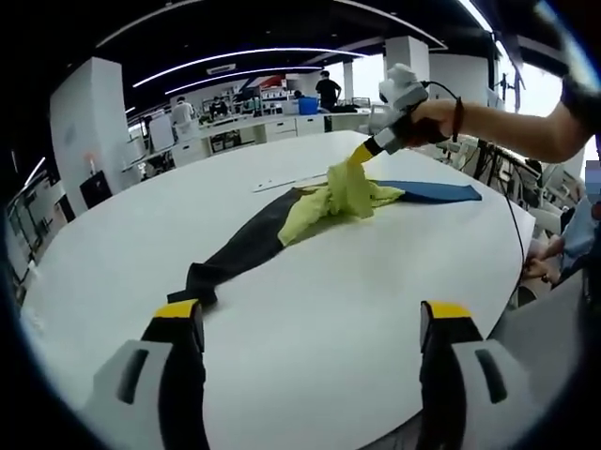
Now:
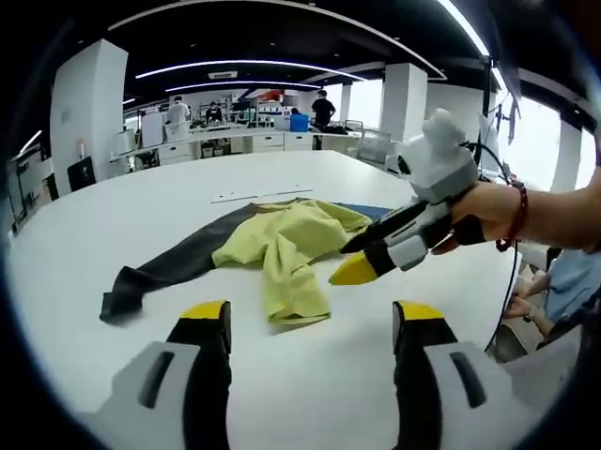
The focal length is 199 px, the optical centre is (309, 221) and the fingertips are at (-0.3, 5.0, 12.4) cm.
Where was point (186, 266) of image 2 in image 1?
[255, 251]
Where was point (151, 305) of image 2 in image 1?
[227, 295]
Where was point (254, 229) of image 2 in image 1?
[305, 209]
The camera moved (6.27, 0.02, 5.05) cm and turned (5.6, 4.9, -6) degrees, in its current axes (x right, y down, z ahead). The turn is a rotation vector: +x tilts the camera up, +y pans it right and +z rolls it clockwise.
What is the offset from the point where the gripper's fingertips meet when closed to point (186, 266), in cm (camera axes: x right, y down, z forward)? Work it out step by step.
In image 1: (255, 251)
Lens distortion: too large to triangulate
Estimated depth ~ 25.9 cm
Right of the camera ~ -19.0 cm
Down from the camera ~ 7.1 cm
Offset = (right, down, depth) - fingertips = (-19.0, 7.1, 25.9) - (-0.3, 5.0, 12.4) = (-18.7, 2.1, 13.5) cm
Between the fingers? no
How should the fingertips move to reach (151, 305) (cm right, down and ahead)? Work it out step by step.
In image 1: (227, 295)
Lens distortion: too large to triangulate
Estimated depth ~ 19.4 cm
Right of the camera ~ -22.2 cm
Down from the camera ~ 11.9 cm
Offset = (right, down, depth) - fingertips = (-22.2, 11.9, 19.4) - (-0.3, 5.0, 12.4) = (-21.9, 6.9, 7.0) cm
Between the fingers? no
